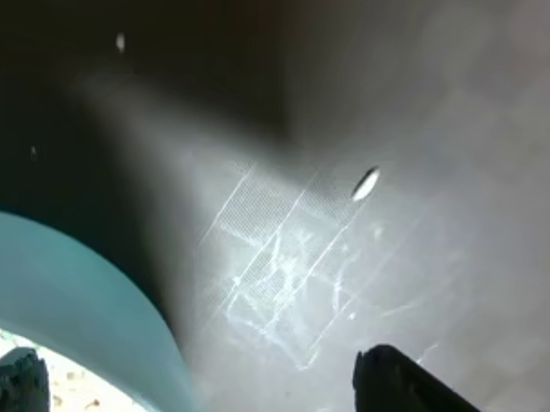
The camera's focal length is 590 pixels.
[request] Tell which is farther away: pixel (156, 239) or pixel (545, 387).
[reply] Pixel (545, 387) is the farther one.
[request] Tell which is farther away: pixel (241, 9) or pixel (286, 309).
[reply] Pixel (286, 309) is the farther one.
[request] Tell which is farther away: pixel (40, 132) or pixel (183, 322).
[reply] Pixel (183, 322) is the farther one.
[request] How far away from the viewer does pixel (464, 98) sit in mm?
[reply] The camera is 121 millimeters from pixel (464, 98).
